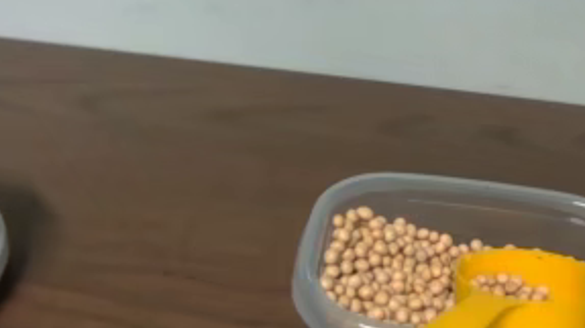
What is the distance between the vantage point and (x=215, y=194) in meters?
0.45

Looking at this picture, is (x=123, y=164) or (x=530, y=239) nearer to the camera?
(x=530, y=239)

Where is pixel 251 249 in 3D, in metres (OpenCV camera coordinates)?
(-0.022, 0.050, 0.395)

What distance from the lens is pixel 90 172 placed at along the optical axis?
0.47 m

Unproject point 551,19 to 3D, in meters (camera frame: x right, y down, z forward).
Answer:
(0.229, -0.129, 0.561)

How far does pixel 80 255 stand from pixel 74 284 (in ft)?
0.08

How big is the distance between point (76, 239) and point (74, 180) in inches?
2.58

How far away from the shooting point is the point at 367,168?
47.7 cm

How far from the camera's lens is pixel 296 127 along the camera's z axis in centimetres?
52.9

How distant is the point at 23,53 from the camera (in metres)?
0.64

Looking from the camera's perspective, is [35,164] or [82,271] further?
[35,164]

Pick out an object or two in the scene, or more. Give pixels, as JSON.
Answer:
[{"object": "scoop", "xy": [516, 296]}]

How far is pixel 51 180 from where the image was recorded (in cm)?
45.7

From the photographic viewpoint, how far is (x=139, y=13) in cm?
62.0

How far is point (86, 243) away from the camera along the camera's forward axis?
0.40m

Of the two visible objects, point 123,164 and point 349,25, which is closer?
point 123,164

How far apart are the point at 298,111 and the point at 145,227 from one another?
18.7 cm

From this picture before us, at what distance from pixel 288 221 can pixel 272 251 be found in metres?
0.03
